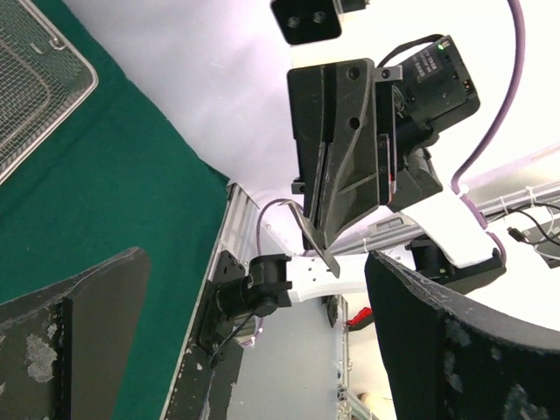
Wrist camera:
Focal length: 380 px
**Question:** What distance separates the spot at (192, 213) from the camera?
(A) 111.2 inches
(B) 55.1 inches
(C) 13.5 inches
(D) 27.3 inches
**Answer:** D

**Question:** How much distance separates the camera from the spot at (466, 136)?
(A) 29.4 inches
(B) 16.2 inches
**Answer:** A

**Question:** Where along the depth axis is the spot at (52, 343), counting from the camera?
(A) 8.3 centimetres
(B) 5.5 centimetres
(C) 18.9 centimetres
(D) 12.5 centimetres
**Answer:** A

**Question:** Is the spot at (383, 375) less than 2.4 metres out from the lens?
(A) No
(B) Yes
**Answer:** B

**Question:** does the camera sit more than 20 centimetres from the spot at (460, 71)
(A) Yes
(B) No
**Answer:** A

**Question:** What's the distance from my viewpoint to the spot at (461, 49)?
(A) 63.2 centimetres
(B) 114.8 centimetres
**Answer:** A

